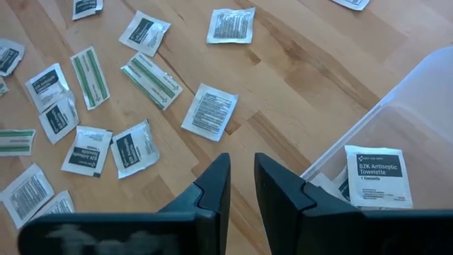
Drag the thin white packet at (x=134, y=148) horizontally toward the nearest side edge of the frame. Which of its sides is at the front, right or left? left
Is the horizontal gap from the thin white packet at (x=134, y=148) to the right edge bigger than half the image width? yes
